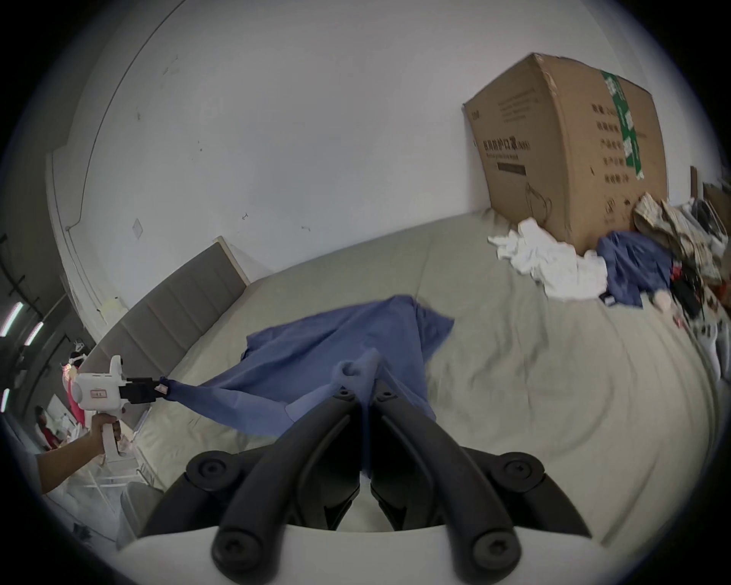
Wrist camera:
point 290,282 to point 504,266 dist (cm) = 92.5
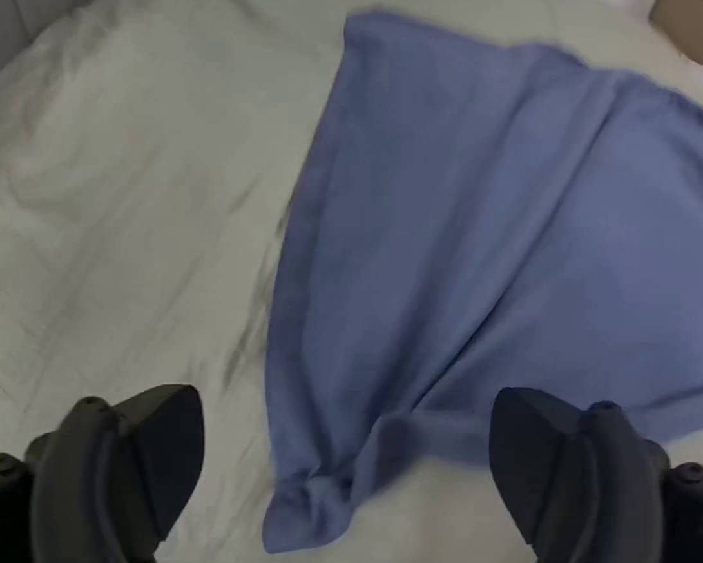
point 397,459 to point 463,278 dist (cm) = 11.2
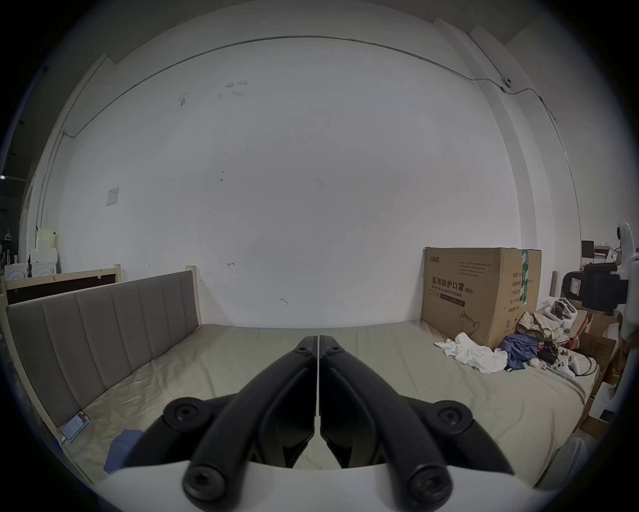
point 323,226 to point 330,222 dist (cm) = 4.8
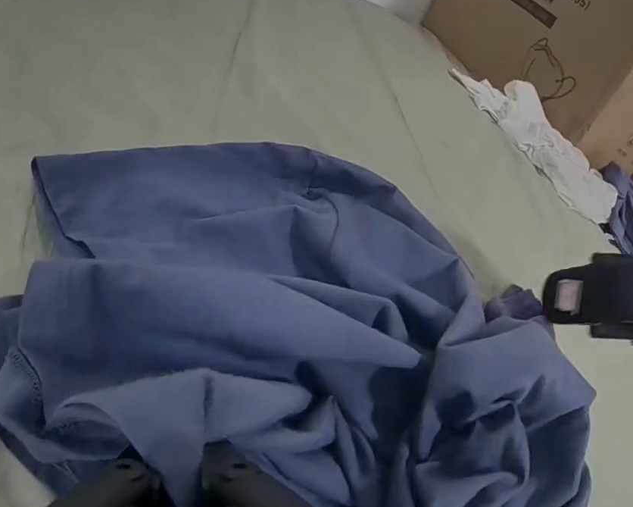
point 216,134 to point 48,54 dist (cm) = 18.8
